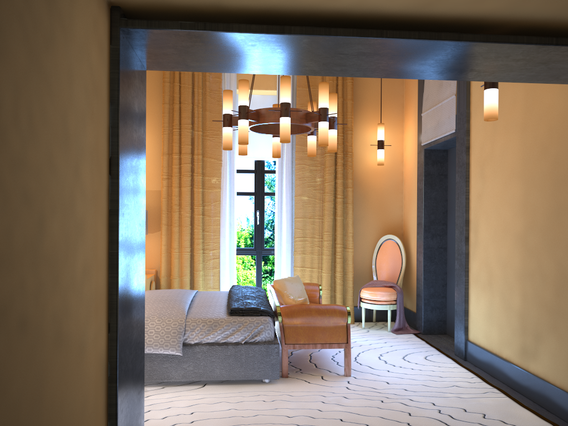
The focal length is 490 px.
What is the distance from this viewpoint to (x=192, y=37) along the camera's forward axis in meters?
2.15

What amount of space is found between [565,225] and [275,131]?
8.57 ft

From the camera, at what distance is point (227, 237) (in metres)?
6.19

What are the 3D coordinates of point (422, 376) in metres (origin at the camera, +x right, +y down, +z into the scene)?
(1.17, 1.29, 4.14)

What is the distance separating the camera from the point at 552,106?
3417 millimetres

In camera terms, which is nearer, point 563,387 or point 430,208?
point 563,387

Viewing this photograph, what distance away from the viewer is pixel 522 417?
10.8ft

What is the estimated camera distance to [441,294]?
5.74m

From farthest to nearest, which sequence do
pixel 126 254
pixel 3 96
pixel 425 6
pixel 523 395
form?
pixel 523 395, pixel 126 254, pixel 425 6, pixel 3 96

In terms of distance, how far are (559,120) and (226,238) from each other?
12.9 ft

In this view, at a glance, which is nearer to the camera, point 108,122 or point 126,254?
point 108,122

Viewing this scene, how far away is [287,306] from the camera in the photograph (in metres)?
4.06

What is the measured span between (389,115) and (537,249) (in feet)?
11.1

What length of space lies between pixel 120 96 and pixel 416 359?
12.1 ft

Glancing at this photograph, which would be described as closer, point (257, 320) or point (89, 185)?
point (89, 185)

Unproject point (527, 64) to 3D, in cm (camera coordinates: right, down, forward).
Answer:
(123, -80, 249)

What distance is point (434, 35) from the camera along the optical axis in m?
2.17

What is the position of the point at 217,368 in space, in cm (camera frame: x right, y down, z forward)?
(-52, 114, 386)

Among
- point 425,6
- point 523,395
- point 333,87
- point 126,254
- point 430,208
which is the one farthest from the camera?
point 333,87

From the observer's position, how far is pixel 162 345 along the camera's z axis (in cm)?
374

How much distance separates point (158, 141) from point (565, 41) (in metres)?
4.94

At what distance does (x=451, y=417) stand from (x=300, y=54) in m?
2.52

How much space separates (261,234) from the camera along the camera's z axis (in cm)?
661
